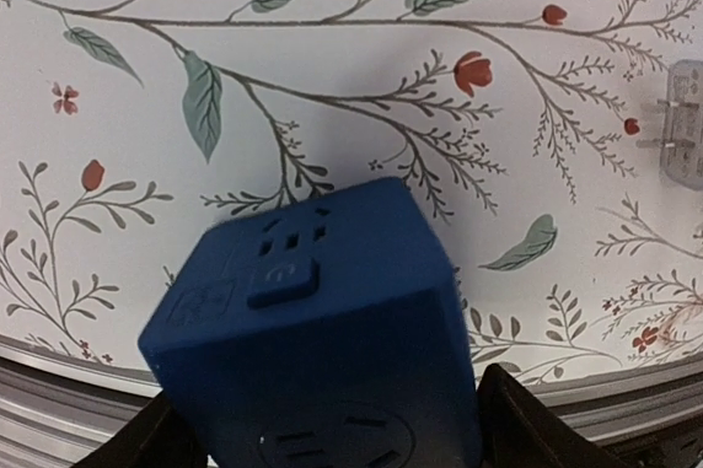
Question: Cropping away the upper part of the picture bit by bit, which of the pale pronged adapter at 693,123 or the dark blue cube-shaped plug at 316,327 is the last to remain?
Answer: the dark blue cube-shaped plug

Question: Which way must the camera pan, right or left, for the pale pronged adapter at 693,123 to arrive at the middle of the frame?
Answer: right

Question: If the photo were read like a map with north at the top, which of the dark blue cube-shaped plug at 316,327 or the pale pronged adapter at 693,123 would be further north?
Answer: the pale pronged adapter

Question: In standard image pixel coordinates, would the check x(the dark blue cube-shaped plug at 316,327) < x(the pale pronged adapter at 693,123) pass?
Answer: yes

